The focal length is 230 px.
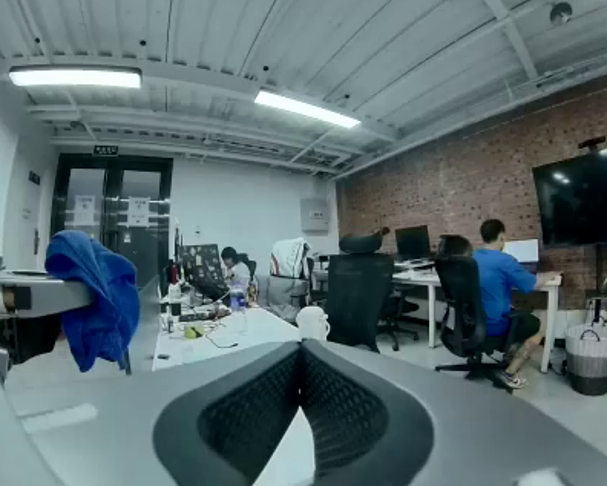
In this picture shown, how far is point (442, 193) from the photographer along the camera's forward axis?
8.866 ft

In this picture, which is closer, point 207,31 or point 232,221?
point 207,31

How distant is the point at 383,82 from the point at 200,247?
2.476 meters

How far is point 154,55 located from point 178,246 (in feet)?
5.909

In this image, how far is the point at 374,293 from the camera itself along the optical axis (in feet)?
3.702

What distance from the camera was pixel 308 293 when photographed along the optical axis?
230.6cm

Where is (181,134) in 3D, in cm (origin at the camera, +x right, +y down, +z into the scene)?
(-180.5, -159.0, 299.1)

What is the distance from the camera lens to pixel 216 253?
4.374 ft

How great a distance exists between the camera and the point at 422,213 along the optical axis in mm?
2961

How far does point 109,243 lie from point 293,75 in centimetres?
349.6

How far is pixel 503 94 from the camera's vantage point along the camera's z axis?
1834 mm

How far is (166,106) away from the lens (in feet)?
7.530

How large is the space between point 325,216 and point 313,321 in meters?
3.999

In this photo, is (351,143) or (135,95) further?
(351,143)

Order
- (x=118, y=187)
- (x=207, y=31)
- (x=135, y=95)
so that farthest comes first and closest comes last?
(x=118, y=187) > (x=135, y=95) > (x=207, y=31)

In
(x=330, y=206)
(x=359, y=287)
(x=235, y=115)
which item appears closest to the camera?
(x=359, y=287)

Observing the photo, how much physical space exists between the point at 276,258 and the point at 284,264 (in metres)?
0.120

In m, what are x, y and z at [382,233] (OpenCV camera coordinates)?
(0.423, -0.047, 1.207)

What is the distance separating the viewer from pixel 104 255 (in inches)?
8.41

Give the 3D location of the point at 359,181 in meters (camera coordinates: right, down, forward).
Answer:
(1.001, -1.091, 3.993)

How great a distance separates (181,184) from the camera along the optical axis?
3382mm

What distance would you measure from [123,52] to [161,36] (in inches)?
17.78

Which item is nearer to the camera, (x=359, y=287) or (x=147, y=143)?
(x=359, y=287)
